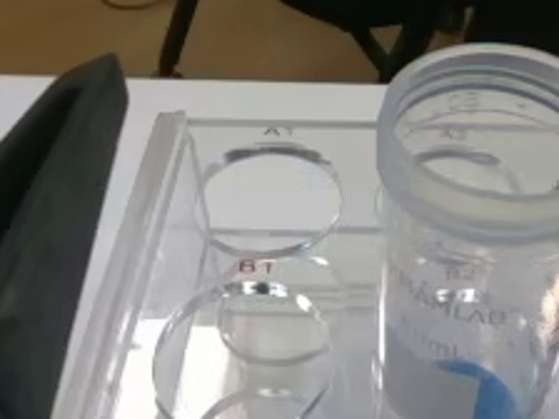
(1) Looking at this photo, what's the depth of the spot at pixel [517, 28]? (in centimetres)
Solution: I'd say 73.1 centimetres.
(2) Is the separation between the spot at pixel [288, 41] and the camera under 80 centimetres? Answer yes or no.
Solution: No
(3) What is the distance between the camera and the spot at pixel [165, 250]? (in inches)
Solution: It's roughly 6.9 inches from the lens.
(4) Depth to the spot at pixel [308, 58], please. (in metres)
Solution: Estimated at 1.442 metres.
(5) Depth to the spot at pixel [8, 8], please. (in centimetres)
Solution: Looks like 160.6 centimetres.
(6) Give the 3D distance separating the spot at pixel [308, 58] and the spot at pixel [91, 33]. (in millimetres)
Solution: Best guess: 419 millimetres.
